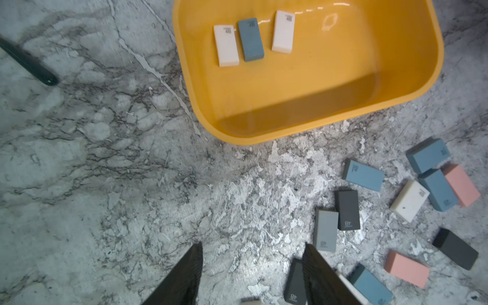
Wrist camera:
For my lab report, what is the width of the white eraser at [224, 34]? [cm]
2.4 centimeters.

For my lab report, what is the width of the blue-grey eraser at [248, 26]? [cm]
2.4 centimeters.

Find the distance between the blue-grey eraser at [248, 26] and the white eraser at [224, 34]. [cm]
3.1 centimeters.

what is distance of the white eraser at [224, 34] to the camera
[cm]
20.5 centimeters.

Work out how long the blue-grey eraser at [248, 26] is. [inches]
1.8 inches.

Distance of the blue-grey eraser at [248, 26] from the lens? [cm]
20.7 centimeters.

